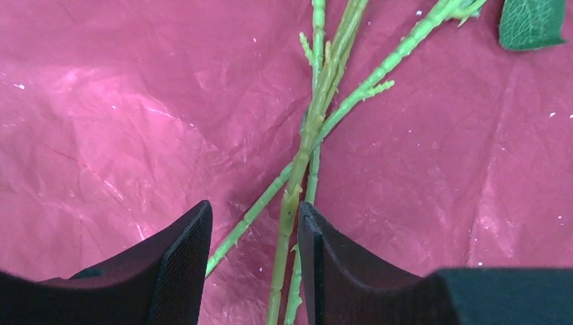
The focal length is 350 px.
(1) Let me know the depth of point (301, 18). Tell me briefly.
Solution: Point (301, 18) sits about 16.4cm away.
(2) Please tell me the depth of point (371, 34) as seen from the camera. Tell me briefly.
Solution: Maybe 16.6cm.
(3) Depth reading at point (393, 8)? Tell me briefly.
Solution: Roughly 16.5cm from the viewpoint.
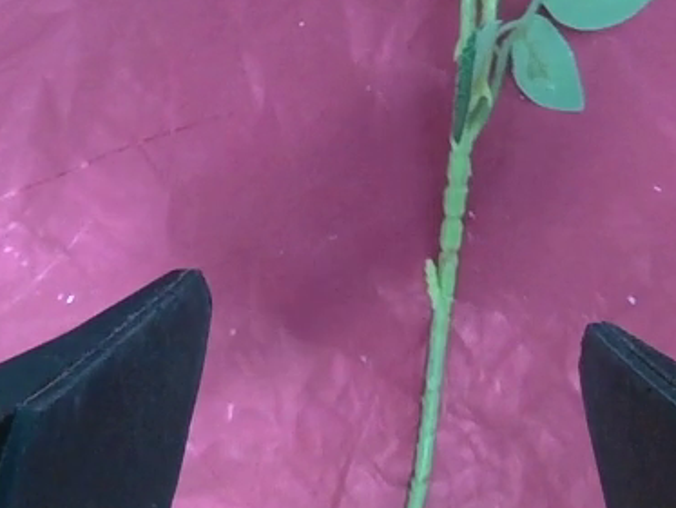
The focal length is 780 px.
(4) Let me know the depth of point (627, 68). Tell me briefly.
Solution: Point (627, 68) sits about 21.1cm away.
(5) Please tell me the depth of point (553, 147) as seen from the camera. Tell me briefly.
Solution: Maybe 21.3cm.
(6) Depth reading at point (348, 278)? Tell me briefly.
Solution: Roughly 21.2cm from the viewpoint.
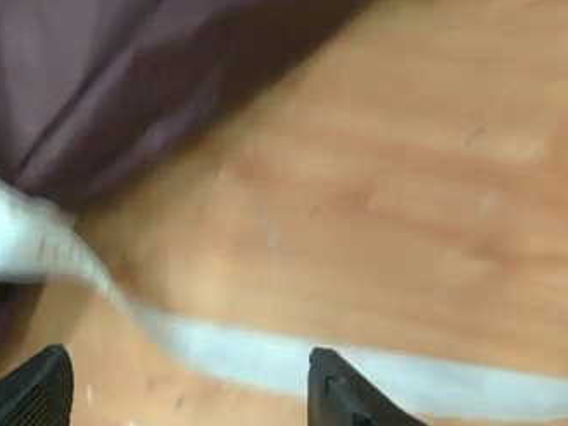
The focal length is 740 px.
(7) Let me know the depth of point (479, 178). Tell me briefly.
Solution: Point (479, 178) sits about 30.9cm away.
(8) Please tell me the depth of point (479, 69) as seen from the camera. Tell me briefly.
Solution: Maybe 32.2cm.
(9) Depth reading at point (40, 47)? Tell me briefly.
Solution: Roughly 32.1cm from the viewpoint.
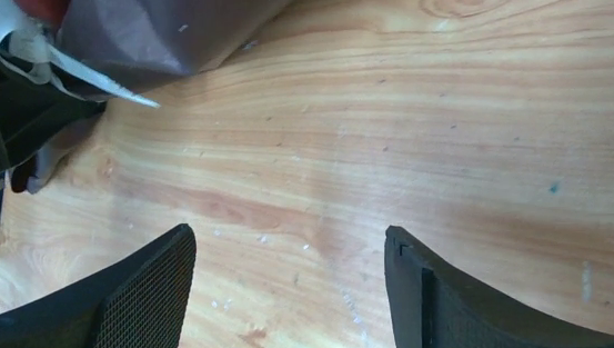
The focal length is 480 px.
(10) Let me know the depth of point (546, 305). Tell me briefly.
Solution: Point (546, 305) sits about 14.6cm away.
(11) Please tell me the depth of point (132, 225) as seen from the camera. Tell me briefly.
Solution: Maybe 33.6cm.
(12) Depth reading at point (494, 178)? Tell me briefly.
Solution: Roughly 15.7cm from the viewpoint.
